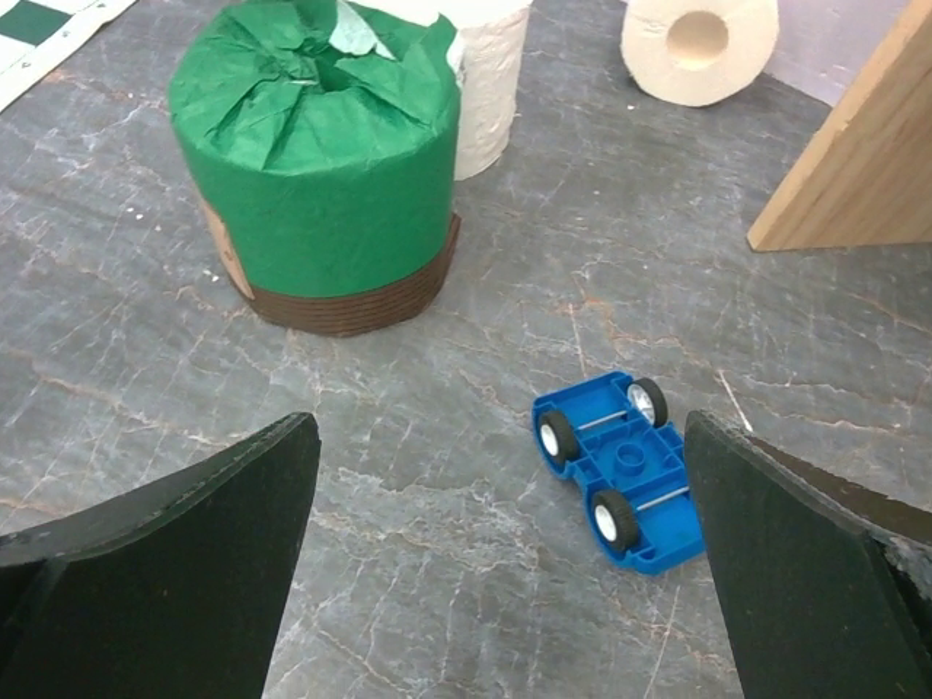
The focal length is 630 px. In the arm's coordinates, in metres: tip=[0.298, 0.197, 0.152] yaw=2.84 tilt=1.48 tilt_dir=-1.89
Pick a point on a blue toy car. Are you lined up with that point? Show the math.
Blue toy car: at (619, 474)
Spot straight below the gripper: (452, 576)
Offset right in the image ≈ 0.069 m
Offset up in the image ≈ 0.040 m
Image right, in the arm's axes = (cos(yaw), sin(yaw)) = (cos(2.84), sin(2.84)) = (-0.955, 0.297)
Image up, in the arm's axes = (-sin(yaw), cos(yaw)) = (-0.297, -0.955)
Move = offset right × image right + offset up × image up = 0.069 × (-0.955, 0.297) + 0.040 × (-0.297, -0.955) = (-0.078, -0.018) m
New position = tip + move = (0.298, 0.197) + (-0.078, -0.018) = (0.220, 0.179) m
Distance to move = √((-0.078)² + (-0.018)²) = 0.080 m
Lined up (within 0.02 m)? 0.080 ≥ 0.02, so no
